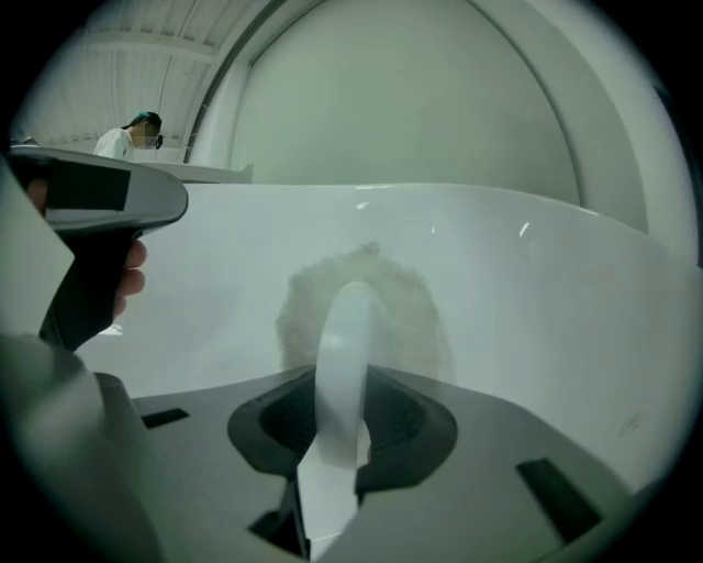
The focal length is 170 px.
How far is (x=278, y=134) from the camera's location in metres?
0.544

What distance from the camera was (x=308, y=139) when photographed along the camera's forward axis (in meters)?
0.465
